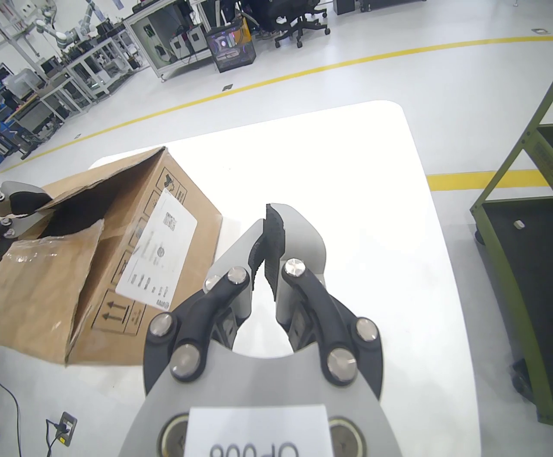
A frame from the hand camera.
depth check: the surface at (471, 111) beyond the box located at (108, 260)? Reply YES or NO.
YES.

